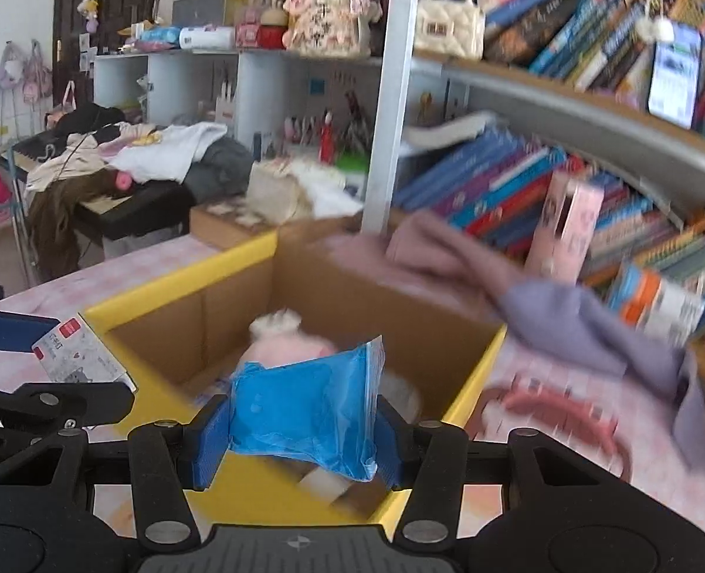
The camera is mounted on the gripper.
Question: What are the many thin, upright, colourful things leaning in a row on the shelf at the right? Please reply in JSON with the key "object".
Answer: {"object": "books"}

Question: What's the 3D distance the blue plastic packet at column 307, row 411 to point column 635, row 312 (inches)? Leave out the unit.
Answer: 23.2

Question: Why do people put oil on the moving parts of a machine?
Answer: Oil reduces friction, so the parts move smoothly and wear out more slowly.

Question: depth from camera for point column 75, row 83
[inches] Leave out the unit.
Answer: 70.2

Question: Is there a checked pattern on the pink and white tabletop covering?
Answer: Yes, it's checked.

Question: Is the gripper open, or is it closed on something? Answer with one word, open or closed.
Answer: Closed

